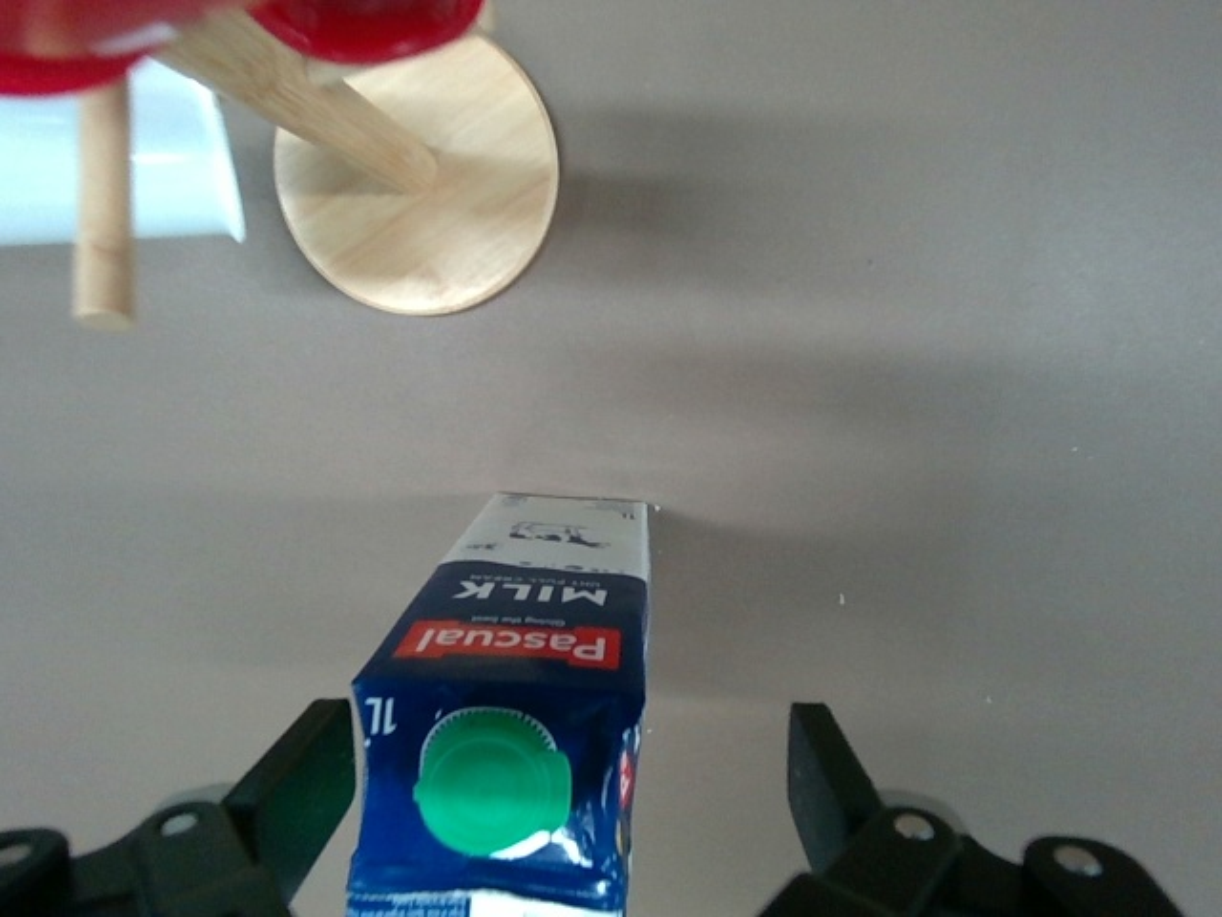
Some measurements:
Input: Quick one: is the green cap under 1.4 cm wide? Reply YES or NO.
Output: NO
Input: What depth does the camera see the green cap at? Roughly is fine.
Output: 17 cm
